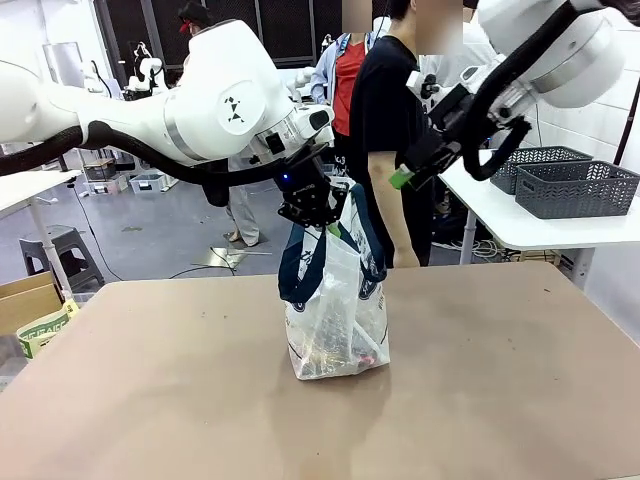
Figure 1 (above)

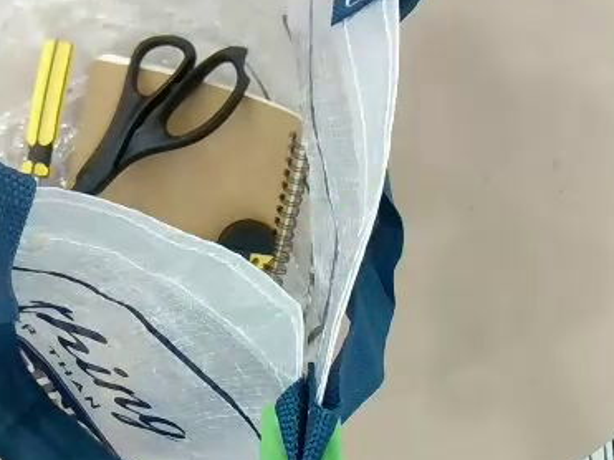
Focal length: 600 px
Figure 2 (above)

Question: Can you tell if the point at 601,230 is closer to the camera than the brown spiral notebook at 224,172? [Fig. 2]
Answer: nope

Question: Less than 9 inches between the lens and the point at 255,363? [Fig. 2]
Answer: yep

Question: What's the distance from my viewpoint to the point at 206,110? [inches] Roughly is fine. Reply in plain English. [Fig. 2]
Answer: About 15 inches from the camera.

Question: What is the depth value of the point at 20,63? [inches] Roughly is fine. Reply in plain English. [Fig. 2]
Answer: I'd estimate 14 inches.

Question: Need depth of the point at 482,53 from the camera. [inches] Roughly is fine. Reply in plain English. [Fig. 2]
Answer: Around 18 inches.

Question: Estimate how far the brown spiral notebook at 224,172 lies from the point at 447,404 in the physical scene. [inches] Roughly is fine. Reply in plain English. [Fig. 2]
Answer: It comes to 10 inches.

